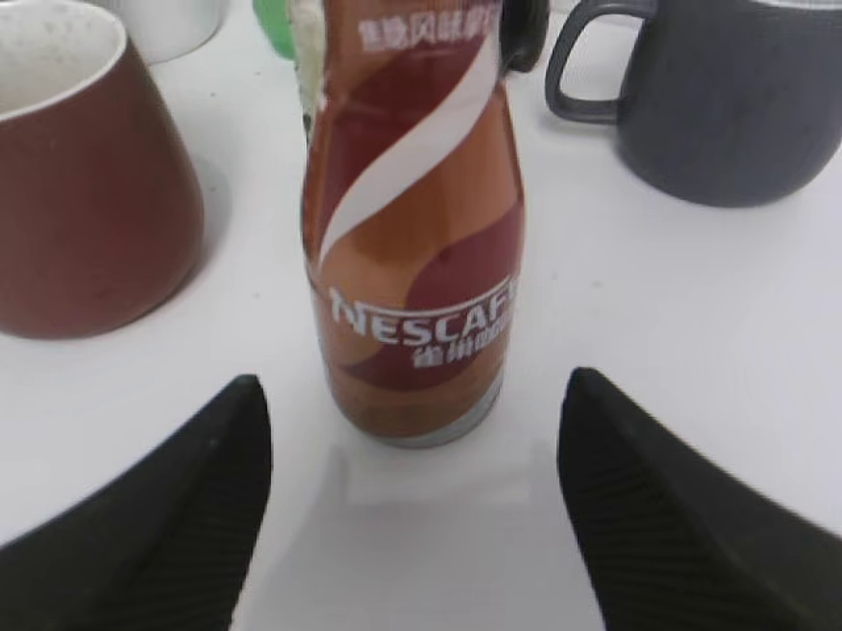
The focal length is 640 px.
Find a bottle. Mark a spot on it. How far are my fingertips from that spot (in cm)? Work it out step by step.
Where the fingertips would meet: pixel (417, 426), depth ≈ 12.1 cm
Bottle: pixel (413, 204), depth ≈ 12.9 cm
Ahead = object depth - fingertip depth = 12.9 - 12.1 = 0.8 cm
Right of the fingertips ≈ -0.1 cm
Down from the fingertips ≈ -4.3 cm
Total distance = √(ahead² + right² + down²) = √(0.8² + (-0.1)² + (-4.3)²) = 4.4 cm
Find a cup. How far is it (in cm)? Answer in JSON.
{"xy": [100, 197], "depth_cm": 18.5}
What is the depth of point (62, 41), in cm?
21.2
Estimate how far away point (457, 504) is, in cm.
17.6
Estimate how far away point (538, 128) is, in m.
0.30
